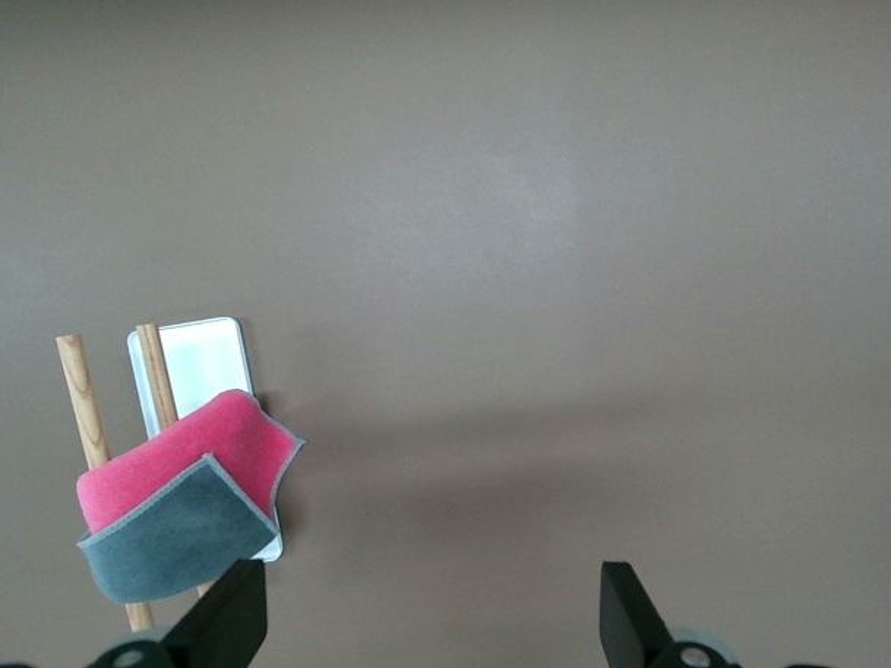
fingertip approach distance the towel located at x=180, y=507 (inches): 9.8
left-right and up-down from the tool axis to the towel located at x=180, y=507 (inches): left by 8.2; down by 2.9
